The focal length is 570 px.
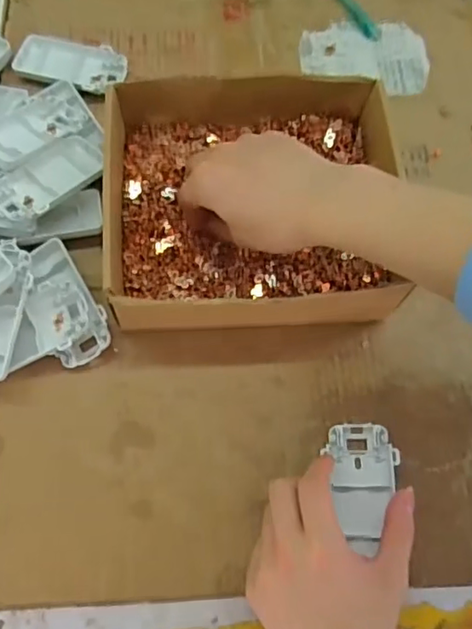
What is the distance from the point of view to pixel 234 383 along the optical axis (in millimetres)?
423

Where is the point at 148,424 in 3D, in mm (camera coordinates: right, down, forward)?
(-64, 81, 408)

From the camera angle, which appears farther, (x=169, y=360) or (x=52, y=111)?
(x=52, y=111)

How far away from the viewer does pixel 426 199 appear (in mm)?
310

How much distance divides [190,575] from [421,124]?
0.417 m

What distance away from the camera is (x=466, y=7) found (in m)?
0.553

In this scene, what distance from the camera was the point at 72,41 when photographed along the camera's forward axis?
0.528m

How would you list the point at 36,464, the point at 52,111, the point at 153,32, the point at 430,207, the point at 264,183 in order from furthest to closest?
the point at 153,32, the point at 52,111, the point at 36,464, the point at 264,183, the point at 430,207

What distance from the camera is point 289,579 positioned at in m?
0.332

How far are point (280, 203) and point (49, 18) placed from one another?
34.5 centimetres

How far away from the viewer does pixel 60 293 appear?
0.412 m

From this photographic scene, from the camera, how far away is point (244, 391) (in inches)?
16.58

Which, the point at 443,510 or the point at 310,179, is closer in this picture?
the point at 310,179

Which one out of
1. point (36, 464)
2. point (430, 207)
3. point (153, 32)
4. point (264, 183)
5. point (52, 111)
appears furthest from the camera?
point (153, 32)

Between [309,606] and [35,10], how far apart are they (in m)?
0.555

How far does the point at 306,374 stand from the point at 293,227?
0.405ft

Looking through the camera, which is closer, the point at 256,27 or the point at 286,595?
the point at 286,595

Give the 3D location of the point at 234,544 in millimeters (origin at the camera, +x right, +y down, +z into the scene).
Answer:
(-1, 160, 384)

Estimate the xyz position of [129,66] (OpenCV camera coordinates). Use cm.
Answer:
(-9.6, -22.1, 52.1)

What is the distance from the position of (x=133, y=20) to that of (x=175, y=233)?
0.238m

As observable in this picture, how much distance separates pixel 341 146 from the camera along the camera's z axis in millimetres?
464

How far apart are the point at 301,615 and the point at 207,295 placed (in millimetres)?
221

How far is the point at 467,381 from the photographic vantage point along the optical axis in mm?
426
